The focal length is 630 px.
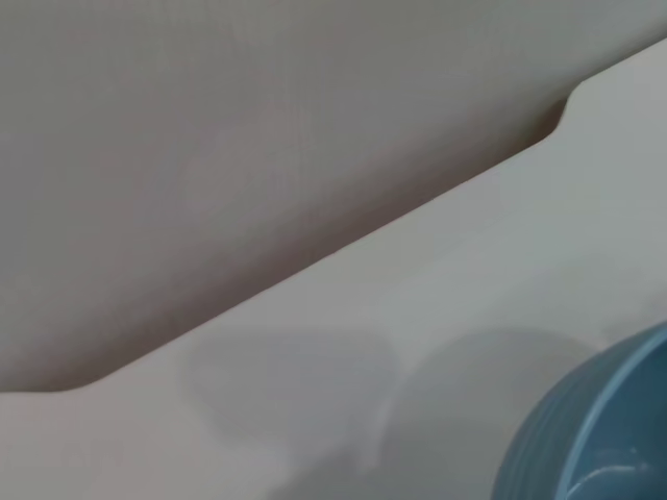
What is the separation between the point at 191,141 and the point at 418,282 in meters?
0.147

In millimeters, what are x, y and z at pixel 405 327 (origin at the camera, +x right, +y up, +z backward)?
(42, -40, -336)

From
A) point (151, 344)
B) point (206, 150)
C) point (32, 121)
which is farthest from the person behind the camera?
point (151, 344)

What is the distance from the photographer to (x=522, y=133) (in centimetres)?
45.1

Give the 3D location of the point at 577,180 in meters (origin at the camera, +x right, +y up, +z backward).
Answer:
(0.153, 0.044, -0.389)

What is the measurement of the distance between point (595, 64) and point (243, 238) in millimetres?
277

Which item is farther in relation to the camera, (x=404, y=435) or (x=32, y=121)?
(x=404, y=435)

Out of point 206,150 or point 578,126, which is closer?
point 206,150

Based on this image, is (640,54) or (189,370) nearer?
(189,370)

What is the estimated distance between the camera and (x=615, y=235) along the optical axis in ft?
1.200

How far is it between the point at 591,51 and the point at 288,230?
0.239m

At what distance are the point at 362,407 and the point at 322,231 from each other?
0.123 m

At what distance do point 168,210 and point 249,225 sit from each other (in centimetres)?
5.6

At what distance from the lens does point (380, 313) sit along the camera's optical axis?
1.120ft

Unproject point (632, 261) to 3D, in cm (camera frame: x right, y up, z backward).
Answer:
(17.0, -0.5, -35.6)

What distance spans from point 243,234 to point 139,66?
0.131 meters

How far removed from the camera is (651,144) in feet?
1.326

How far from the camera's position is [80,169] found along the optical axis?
0.840 ft

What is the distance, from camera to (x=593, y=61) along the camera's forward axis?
1.438 ft

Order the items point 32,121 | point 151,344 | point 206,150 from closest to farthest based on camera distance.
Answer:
point 32,121 < point 206,150 < point 151,344

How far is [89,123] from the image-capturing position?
0.242 m

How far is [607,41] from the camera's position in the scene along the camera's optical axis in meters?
0.429

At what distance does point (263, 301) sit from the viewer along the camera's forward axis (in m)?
0.347
